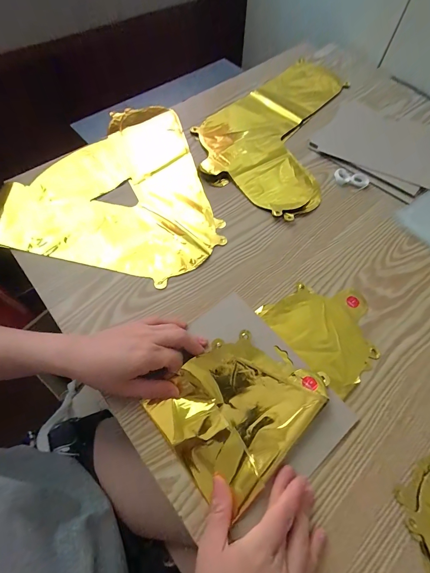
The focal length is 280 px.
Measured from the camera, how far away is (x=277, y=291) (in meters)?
0.36

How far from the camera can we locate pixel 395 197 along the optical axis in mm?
454

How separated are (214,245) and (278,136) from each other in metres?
0.27

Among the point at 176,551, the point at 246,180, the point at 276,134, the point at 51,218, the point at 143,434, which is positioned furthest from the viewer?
the point at 276,134

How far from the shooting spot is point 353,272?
1.257 feet

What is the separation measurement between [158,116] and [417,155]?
0.47 meters

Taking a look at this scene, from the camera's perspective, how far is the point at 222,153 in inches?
18.87

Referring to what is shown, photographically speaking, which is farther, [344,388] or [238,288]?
[238,288]

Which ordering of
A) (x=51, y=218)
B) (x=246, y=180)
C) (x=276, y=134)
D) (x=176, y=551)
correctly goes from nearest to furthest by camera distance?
(x=176, y=551) → (x=51, y=218) → (x=246, y=180) → (x=276, y=134)

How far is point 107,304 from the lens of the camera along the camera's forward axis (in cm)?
34.8

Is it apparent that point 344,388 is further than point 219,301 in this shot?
No

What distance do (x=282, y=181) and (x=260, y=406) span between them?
13.61 inches

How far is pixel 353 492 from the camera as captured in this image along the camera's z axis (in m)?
0.27

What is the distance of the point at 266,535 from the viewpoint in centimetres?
21.7

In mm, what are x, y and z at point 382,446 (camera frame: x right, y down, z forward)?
(170, 163, 285)

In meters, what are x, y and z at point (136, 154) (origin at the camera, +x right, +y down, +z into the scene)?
(-0.128, -0.215, 0.460)

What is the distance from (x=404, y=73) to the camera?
0.62 metres

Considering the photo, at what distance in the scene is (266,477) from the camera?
10.29 inches

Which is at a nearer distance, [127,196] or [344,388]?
[344,388]

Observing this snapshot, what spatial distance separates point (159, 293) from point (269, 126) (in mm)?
378

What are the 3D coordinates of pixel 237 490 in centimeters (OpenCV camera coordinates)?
(2.0, 18.4, 25.5)

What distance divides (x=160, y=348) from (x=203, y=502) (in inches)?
5.65

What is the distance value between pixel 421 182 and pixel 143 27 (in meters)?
0.54
